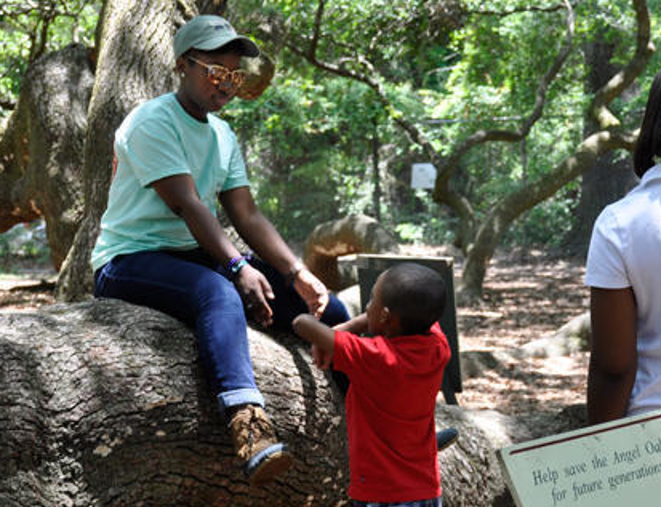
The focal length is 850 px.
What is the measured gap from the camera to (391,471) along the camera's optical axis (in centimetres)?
235

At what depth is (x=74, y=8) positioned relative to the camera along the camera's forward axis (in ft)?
33.9

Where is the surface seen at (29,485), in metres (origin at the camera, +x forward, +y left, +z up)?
(2.29, 0.80, -0.62)

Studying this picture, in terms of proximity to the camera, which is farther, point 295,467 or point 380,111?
point 380,111

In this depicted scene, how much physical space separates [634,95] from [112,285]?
50.6ft

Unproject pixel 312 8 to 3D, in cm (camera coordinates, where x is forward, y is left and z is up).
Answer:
(1145, 23, 328)

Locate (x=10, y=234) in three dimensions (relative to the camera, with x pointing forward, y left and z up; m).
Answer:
(18.29, 6.76, 0.41)

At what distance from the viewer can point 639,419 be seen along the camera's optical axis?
1.73 m

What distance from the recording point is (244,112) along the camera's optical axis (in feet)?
53.8

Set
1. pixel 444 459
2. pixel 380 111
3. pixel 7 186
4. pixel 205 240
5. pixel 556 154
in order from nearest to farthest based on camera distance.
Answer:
pixel 205 240
pixel 444 459
pixel 7 186
pixel 380 111
pixel 556 154

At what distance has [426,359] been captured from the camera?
236 cm

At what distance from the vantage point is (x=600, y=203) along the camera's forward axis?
15.9 m

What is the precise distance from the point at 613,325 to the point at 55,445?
1.51 meters

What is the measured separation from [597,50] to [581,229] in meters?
3.37

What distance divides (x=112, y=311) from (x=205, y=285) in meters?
0.35

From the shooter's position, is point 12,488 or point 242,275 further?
point 242,275

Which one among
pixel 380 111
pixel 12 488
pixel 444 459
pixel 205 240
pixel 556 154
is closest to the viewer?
pixel 12 488

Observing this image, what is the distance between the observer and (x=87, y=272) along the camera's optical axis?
4.25 meters

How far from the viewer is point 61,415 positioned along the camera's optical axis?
2.37m

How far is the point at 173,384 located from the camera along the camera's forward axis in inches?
99.2

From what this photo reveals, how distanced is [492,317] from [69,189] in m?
5.78

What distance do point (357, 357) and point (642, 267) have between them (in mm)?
849
